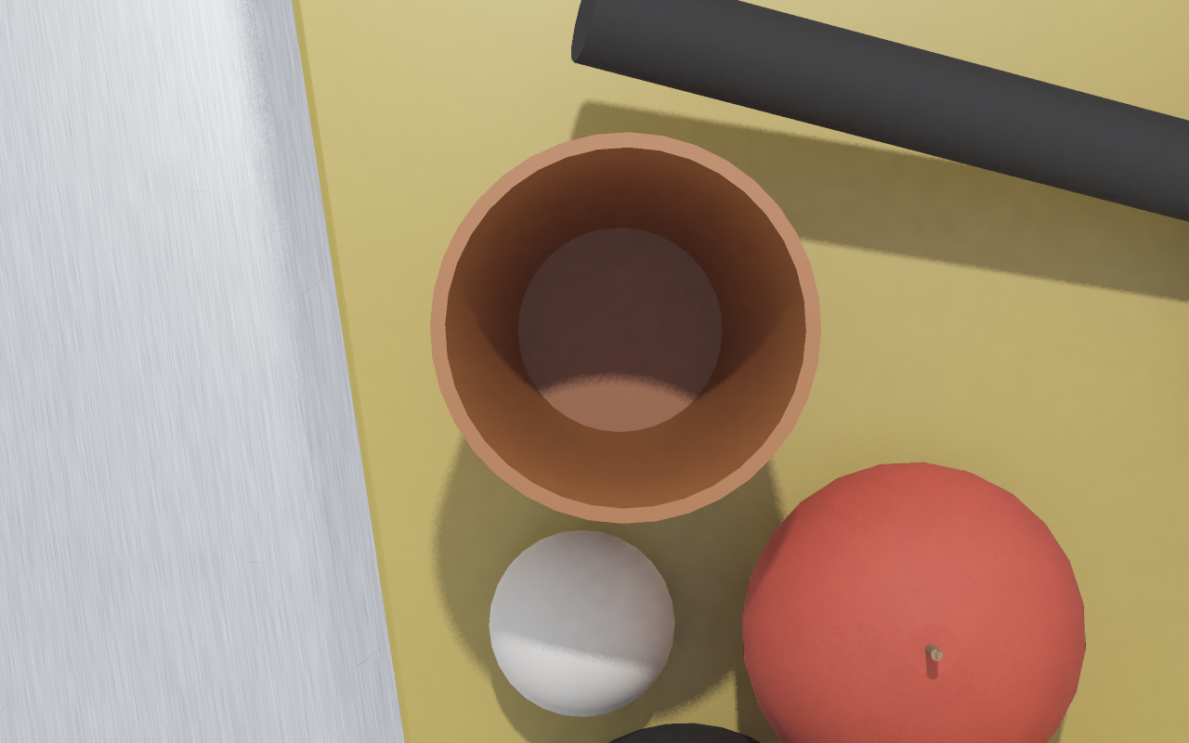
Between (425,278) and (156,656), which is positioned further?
(156,656)

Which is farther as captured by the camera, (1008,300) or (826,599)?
(1008,300)

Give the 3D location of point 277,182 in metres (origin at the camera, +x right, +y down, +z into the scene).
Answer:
(-0.145, -0.086, 1.311)

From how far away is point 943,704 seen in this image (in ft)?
2.011

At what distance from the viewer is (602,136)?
1.862 ft

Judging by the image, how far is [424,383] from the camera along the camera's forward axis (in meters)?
0.682

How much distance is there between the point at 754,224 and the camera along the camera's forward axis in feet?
1.918

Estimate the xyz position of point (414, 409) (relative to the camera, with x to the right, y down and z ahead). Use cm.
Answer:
(-4.3, 0.9, 68.2)

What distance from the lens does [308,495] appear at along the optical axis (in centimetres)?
131.3

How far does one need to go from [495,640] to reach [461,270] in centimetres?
11.3

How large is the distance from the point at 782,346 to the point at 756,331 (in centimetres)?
3.5

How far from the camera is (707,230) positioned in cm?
63.4

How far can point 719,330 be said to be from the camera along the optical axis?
678 millimetres

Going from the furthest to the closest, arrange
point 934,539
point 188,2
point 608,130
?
point 188,2, point 608,130, point 934,539

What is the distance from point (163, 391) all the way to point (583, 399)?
66.3cm

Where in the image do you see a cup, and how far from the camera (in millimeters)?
(625, 328), 678 millimeters

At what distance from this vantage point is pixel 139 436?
1312 mm

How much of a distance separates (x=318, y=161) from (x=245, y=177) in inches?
25.05
